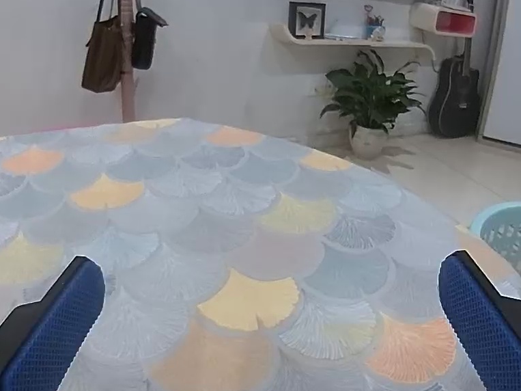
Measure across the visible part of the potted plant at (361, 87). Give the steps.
True size: about 37.5 cm
Endpoints: (339, 69), (397, 118)
Size in the image = sqrt((397 - 339)^2 + (118 - 69)^2) = 76 px
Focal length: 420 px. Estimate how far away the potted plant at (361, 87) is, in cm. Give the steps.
Depth = focal length * true size / size in the image = 420 * 37.5 / 76 = 207.2 cm
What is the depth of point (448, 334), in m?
0.200
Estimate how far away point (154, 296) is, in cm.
21.7
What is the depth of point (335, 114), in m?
2.207
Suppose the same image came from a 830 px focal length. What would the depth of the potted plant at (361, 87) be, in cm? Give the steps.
Depth = focal length * true size / size in the image = 830 * 37.5 / 76 = 409.5 cm
